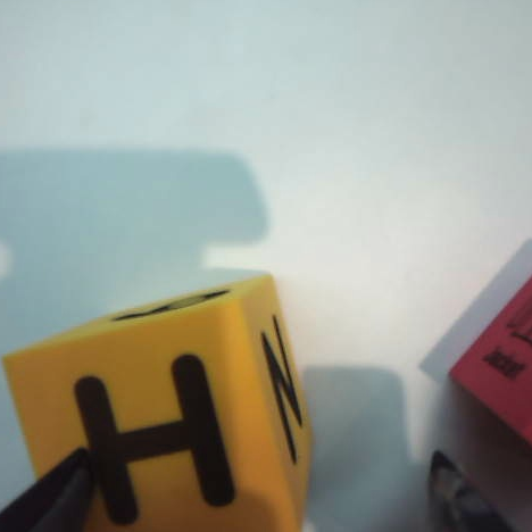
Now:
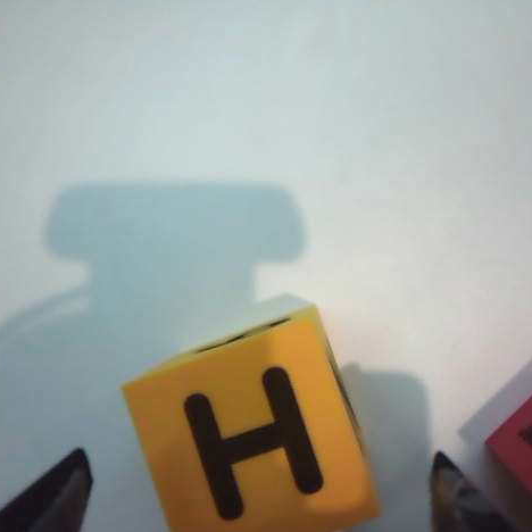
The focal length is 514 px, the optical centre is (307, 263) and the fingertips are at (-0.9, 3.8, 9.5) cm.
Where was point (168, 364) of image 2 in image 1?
[64, 336]
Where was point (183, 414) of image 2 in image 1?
[73, 399]
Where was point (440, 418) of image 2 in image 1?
[398, 355]
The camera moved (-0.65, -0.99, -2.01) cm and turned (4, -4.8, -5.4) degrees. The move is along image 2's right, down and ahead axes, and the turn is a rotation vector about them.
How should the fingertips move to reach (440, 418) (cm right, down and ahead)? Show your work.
Same point in image 1: (398, 355)
Lens distortion: small
With the camera's turn undone = (398, 355) rotated by (-4, 4.8, 5.4) degrees = (434, 405)
Disparity in y = 405 - 418 = -13 px
Pixels from centre = 405 - 263 = 142 px
Depth = (focal length * move down - pixels from centre * move ahead) / disparity = (514 * (-0.99) - 142 * (-2.01)) / (-13) = (-508.86 - (-285.42)) / (-13) = -223.44 / (-13) = 17.2 cm
Right of the camera = (x - centre x) * depth / focal length = (440 - 307) * 17.2 / 514 = 4.5 cm
Down from the camera = (y - centre y) * depth / focal length = (418 - 263) * 17.2 / 514 = 5.2 cm
From the fingertips = (right, down, depth) - fingertips = (4.5, 5.2, 17.2) - (-0.9, 3.8, 9.5) = (5.4, 1.4, 7.7) cm
Is that point where the fingertips would close? no
